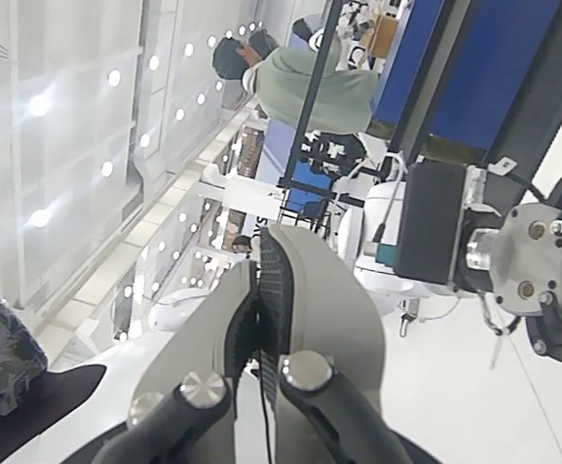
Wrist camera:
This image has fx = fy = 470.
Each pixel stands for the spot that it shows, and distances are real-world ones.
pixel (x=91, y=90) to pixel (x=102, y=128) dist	0.5 m
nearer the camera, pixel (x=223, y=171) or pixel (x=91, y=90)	pixel (x=91, y=90)
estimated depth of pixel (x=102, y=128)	5.7 m
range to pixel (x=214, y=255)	6.5 m
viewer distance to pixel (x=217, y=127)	7.8 m
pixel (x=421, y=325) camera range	2.7 m
